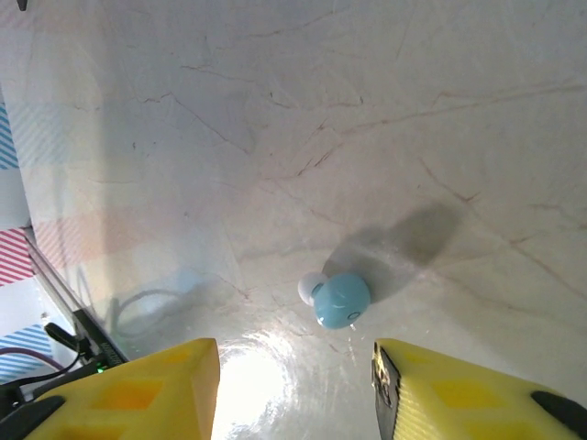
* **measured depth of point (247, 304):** 6.7 inches
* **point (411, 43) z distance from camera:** 3.6 inches
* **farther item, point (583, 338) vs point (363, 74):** point (363, 74)
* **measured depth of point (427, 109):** 3.7 inches
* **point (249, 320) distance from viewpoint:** 6.8 inches
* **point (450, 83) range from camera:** 3.5 inches
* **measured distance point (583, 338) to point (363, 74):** 3.4 inches
